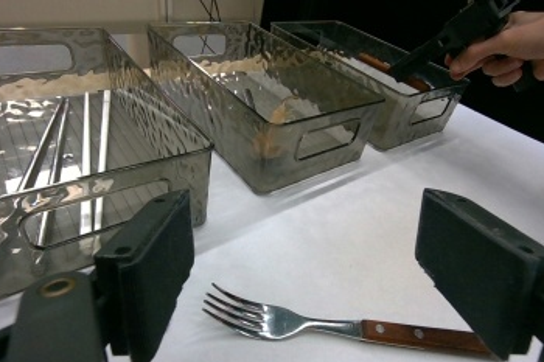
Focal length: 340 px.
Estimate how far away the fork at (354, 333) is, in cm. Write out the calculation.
Physical size ~ 16.7 cm
Edges: (208, 305), (453, 352)
Size in the image = sqrt((453 - 208)**2 + (352 - 305)**2) = 249 px
Depth = focal length * physical size / size in the image = 340 * 16.7 / 249 = 22.8 cm
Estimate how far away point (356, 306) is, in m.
0.241
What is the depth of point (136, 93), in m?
0.332
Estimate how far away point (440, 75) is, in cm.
47.3
